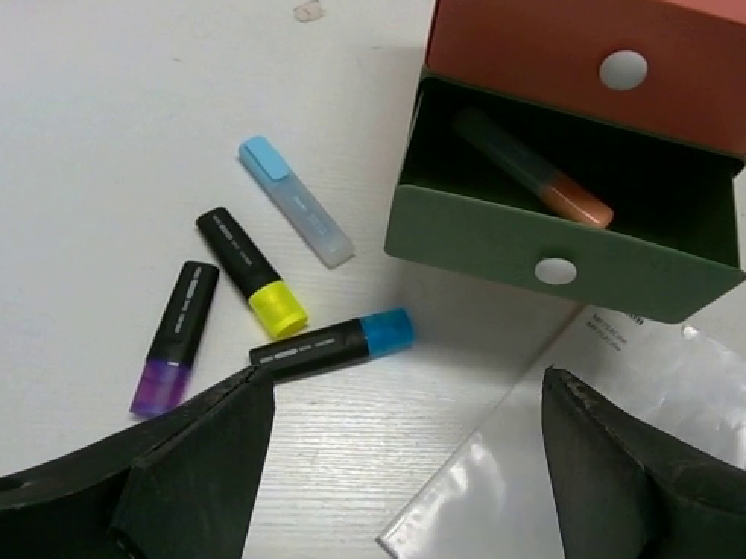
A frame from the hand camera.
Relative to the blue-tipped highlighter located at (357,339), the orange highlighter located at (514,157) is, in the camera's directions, 9.9 cm to the right, 11.4 cm up and 1.5 cm back.
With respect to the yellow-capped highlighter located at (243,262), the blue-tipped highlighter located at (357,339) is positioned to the right in the frame.
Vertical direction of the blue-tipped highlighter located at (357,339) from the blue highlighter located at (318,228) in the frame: down
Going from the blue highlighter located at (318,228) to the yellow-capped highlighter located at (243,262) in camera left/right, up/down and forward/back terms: 4.5 cm to the left, 2.5 cm down and 2.4 cm back.
